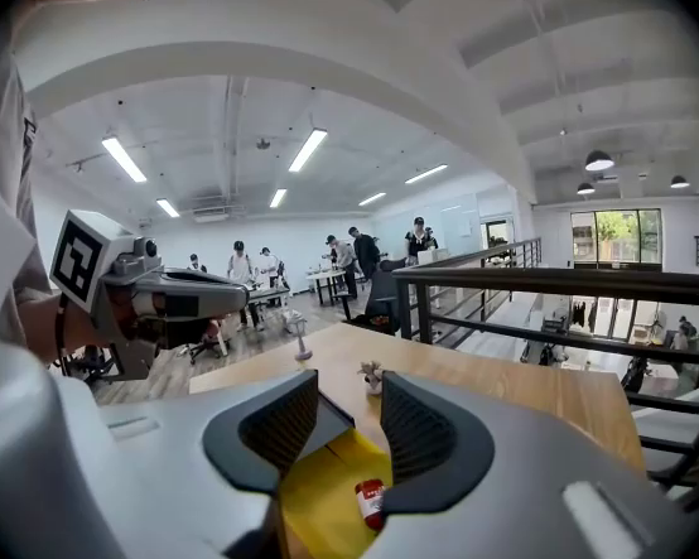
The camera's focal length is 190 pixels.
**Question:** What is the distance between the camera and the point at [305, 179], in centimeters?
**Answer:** Approximately 536.2 centimeters.

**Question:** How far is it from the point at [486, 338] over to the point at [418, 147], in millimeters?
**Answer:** The distance is about 4767 millimeters.

